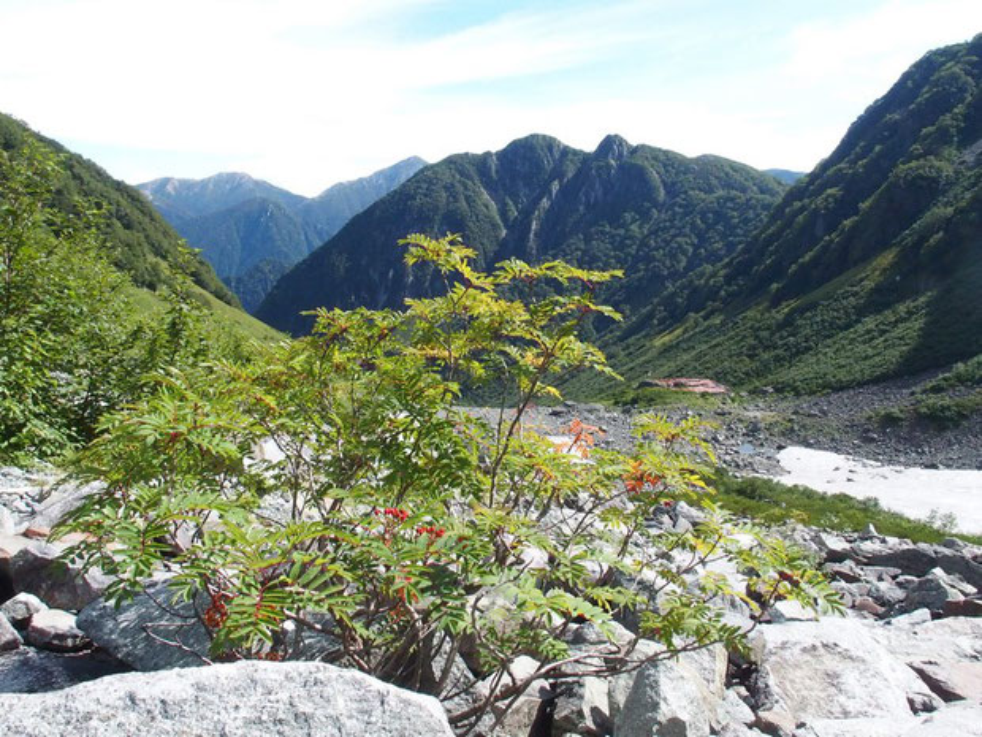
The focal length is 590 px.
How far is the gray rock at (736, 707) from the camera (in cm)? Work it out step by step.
Edges: (733, 690), (733, 722)
True size ≈ 25.5 cm
Size in pixels = 722 − 690 = 32 px
Depth = focal length × true size / size in pixels = 590 × 25.5 / 32 = 470.2 cm
